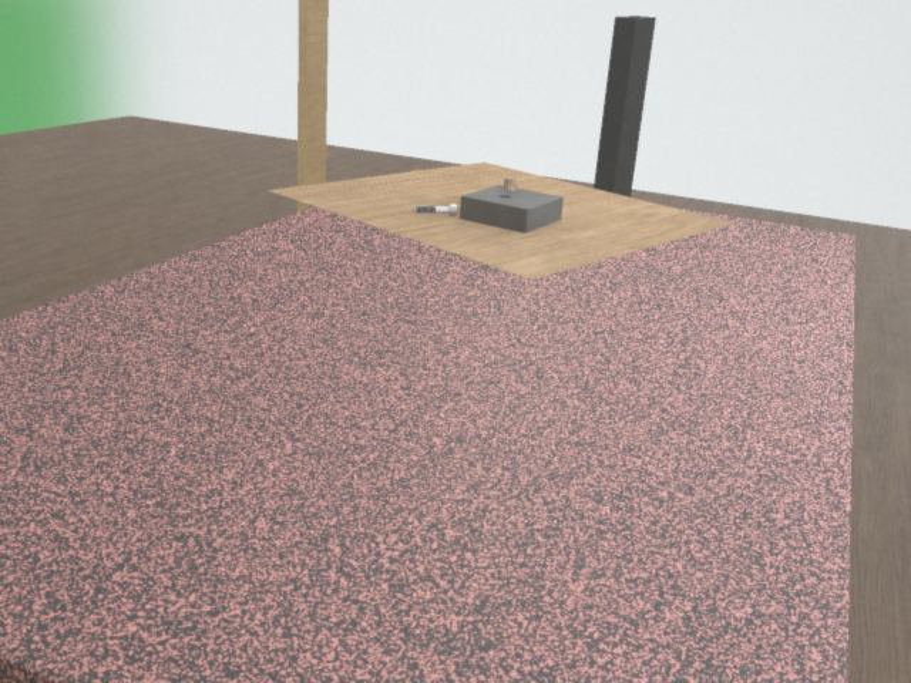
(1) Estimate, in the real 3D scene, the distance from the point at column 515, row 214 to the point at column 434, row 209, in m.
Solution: 0.10 metres
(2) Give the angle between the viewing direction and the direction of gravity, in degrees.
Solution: 68 deg
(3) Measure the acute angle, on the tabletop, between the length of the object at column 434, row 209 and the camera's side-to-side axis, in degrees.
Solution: 13 deg
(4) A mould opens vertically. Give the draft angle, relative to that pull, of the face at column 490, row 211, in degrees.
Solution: 0 deg
